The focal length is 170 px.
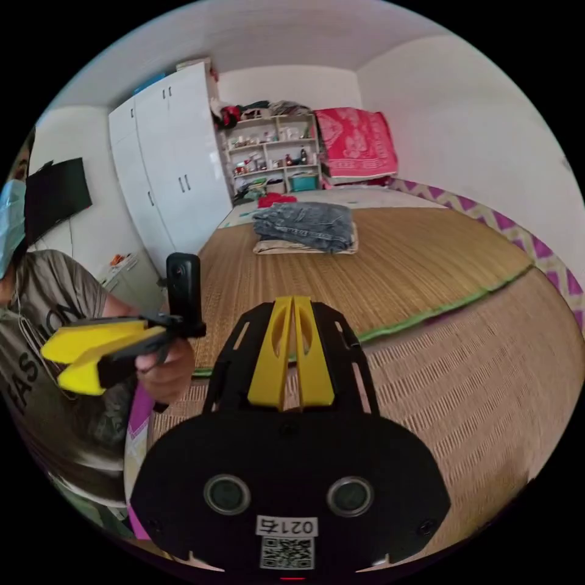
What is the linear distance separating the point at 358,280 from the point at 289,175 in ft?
9.664

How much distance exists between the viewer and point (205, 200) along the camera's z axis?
81.75 inches

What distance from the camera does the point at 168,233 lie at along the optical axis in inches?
84.91

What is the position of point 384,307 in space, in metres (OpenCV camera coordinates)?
(0.239, 0.016, 0.435)

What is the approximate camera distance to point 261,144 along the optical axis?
214.9 cm

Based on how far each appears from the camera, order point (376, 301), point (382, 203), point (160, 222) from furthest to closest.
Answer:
point (160, 222) > point (382, 203) > point (376, 301)

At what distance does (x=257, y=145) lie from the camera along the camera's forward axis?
2.175 metres

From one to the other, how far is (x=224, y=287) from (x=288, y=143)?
306.6cm

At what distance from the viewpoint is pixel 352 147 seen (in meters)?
1.948

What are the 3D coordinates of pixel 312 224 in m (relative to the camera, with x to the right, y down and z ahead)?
(0.082, -0.357, 0.766)

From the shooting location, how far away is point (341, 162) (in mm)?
2090

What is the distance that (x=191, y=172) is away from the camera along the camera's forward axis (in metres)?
1.771

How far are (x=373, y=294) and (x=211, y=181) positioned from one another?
8.528 ft

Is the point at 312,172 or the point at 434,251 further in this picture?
the point at 312,172

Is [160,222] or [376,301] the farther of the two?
[160,222]

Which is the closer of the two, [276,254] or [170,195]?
[276,254]

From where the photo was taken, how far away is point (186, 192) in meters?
1.927

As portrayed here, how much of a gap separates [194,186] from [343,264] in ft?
8.267

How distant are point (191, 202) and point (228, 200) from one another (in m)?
0.555

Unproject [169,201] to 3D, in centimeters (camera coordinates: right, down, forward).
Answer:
(-182.3, -144.9, 191.3)

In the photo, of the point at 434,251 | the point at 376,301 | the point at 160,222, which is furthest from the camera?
the point at 160,222

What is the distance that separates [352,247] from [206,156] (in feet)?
8.095

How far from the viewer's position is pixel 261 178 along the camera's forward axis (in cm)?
257.7
